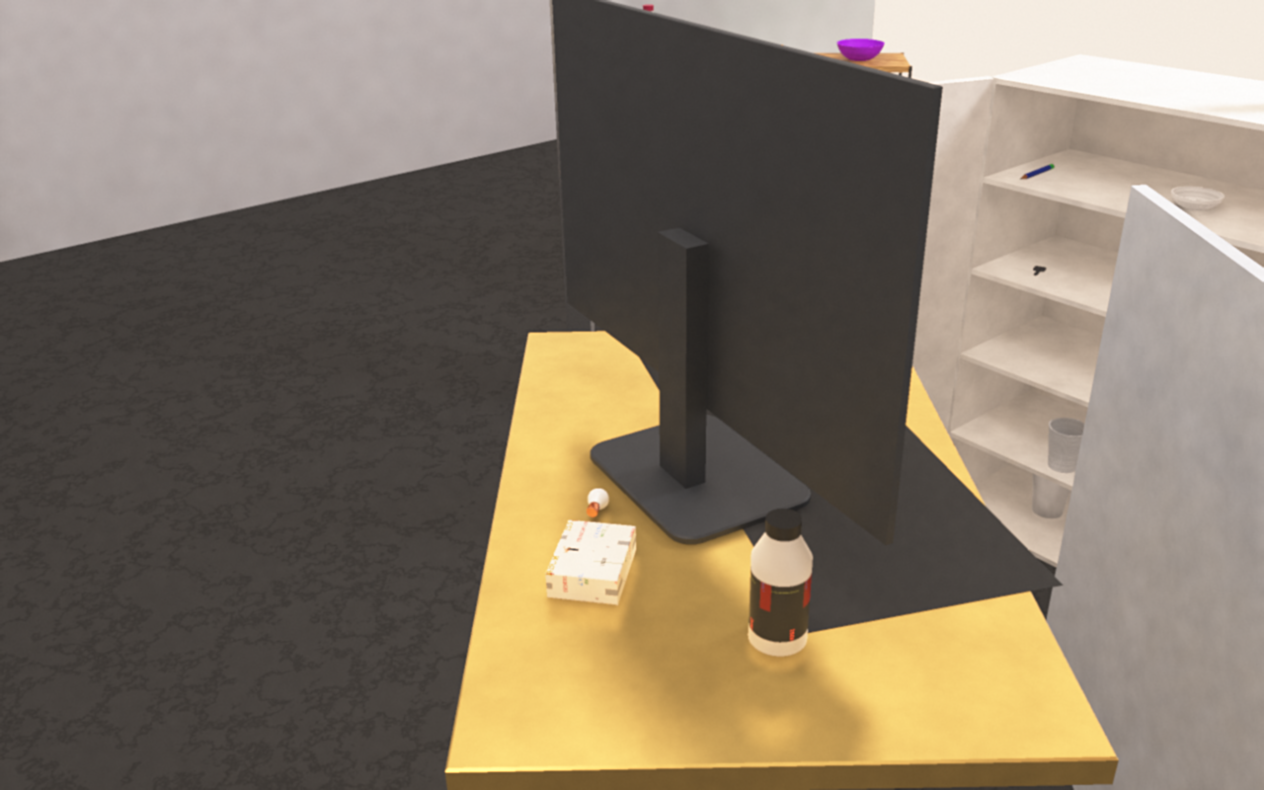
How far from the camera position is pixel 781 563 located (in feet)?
2.985

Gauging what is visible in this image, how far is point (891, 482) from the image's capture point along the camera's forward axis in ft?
2.938

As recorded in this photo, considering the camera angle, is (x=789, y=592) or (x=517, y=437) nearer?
(x=789, y=592)

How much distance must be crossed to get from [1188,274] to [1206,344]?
95mm

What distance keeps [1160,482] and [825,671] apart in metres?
0.711

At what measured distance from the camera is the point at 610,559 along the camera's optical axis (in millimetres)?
1032

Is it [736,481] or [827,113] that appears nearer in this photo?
[827,113]

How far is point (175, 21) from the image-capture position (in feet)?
13.153

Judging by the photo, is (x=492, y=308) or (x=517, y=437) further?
(x=492, y=308)

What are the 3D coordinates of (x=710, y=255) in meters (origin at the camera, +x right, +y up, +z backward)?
(0.076, 0.135, -1.061)

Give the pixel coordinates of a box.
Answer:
(592, 562)

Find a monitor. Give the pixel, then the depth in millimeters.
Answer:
(746, 261), 1008 millimeters

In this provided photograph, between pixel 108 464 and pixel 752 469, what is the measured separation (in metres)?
2.012

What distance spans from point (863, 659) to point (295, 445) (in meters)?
2.048

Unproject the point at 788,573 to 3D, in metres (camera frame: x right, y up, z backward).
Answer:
(0.129, -0.147, -0.910)

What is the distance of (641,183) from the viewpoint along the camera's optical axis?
1149 millimetres

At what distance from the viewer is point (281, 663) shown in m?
2.010

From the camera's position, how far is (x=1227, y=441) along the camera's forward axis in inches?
49.11

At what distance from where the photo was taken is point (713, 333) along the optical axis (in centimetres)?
109.2
